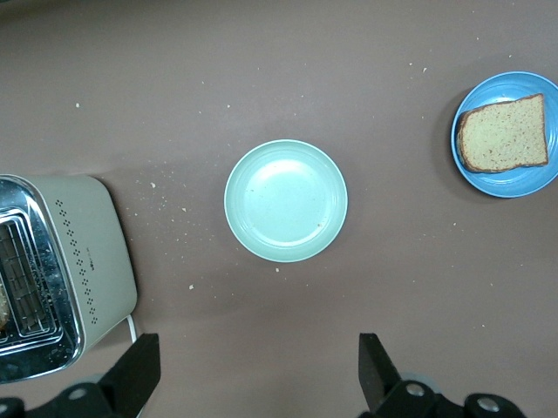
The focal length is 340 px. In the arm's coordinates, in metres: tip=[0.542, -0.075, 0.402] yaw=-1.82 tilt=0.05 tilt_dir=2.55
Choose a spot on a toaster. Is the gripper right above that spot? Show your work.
Toaster: pixel (68, 285)
Spot straight below the gripper: (279, 218)
Gap right in the picture ≈ -0.248 m
Gap up in the picture ≈ -0.050 m
Picture right, in the arm's axes = (cos(yaw), sin(yaw)) = (cos(-1.82), sin(-1.82)) = (-0.247, -0.969)
Picture up, in the arm's axes = (-sin(yaw), cos(yaw)) = (0.969, -0.247)
Move = gap right × picture right + gap up × picture up = -0.248 × (-0.247, -0.969) + (-0.050) × (0.969, -0.247) = (0.013, 0.253) m
New position = tip + move = (0.542, -0.075) + (0.013, 0.253) = (0.555, 0.178) m
Distance to move = √(0.013² + 0.253²) = 0.253 m
Lined up (within 0.02 m)? 0.253 ≥ 0.02, so no
